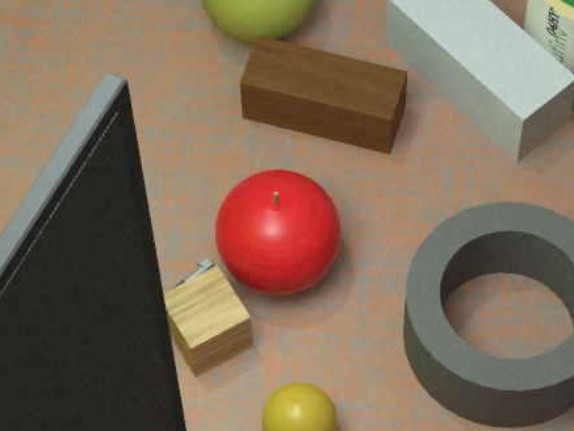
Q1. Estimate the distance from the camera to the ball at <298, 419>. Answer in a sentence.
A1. The z-distance from the camera to the ball at <298, 419> is 1010 mm.

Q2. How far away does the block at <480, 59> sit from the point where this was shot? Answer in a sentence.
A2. Looking through the camera, the block at <480, 59> is about 1108 mm away.

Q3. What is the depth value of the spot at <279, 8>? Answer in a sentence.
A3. Relative to the camera, the spot at <279, 8> sits at a depth of 1126 mm.

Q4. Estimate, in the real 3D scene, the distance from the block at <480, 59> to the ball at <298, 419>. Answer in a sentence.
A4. Taking depth into account, the block at <480, 59> and the ball at <298, 419> are 239 mm apart.

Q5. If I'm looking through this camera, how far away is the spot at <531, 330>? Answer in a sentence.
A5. The estimated depth of the spot at <531, 330> from the camera is 1075 mm.

